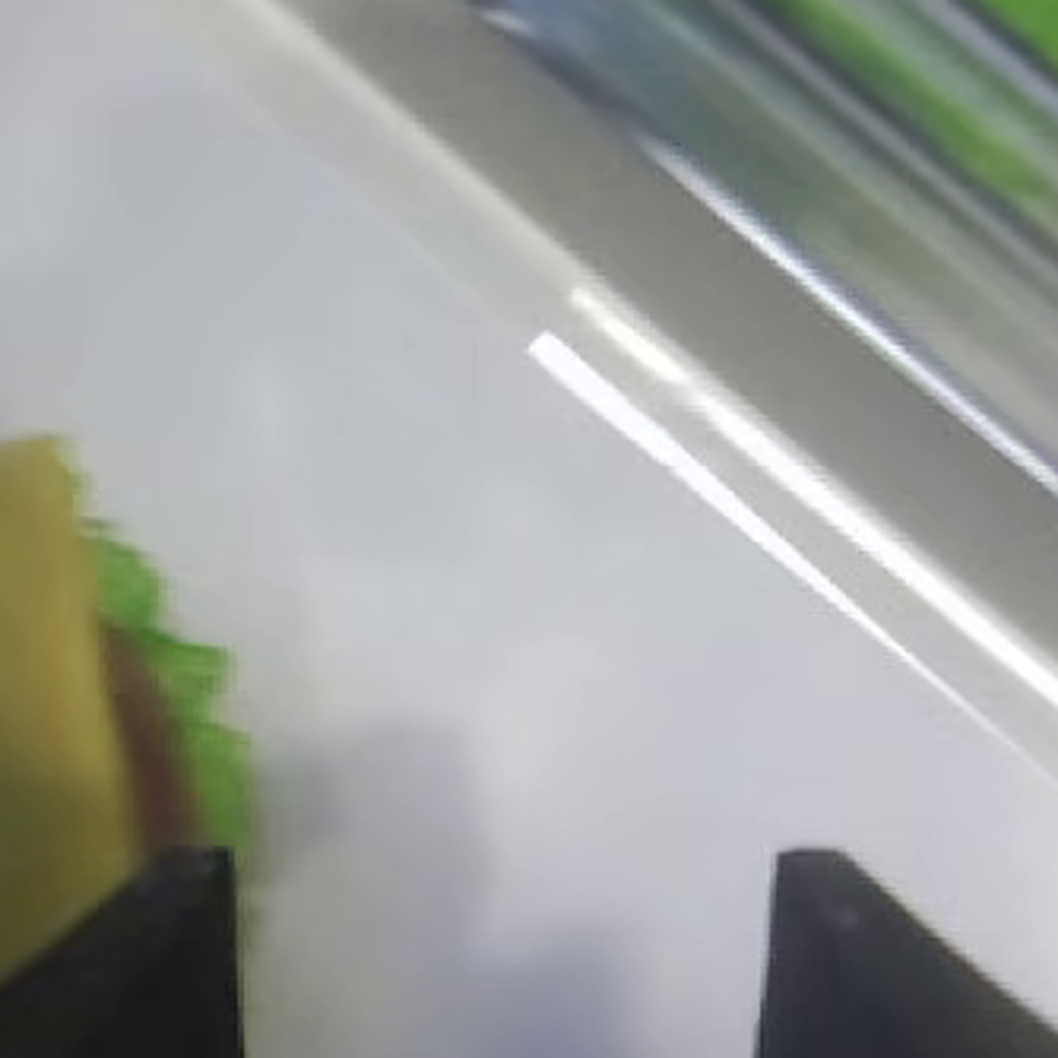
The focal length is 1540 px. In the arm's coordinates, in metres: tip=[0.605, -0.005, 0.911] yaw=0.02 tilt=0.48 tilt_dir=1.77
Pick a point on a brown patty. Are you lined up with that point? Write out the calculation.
Brown patty: at (163, 796)
Where the gripper would land: (555, 902)
Gap right in the image ≈ -0.038 m
Gap up in the image ≈ 0.013 m
Image right, in the arm's axes = (cos(yaw), sin(yaw)) = (cos(0.02), sin(0.02)) = (1.000, 0.020)
Image up, in the arm's axes = (-sin(yaw), cos(yaw)) = (-0.020, 1.000)
Move = gap right × image right + gap up × image up = -0.038 × (1.000, 0.020) + 0.013 × (-0.020, 1.000) = (-0.038, 0.012) m
Target = tip + move = (0.605, -0.005) + (-0.038, 0.012) = (0.567, 0.007) m
Length of the move = √((-0.038)² + 0.012²) = 0.040 m
Lined up (within 0.02 m)? 0.040 ≥ 0.02, so no
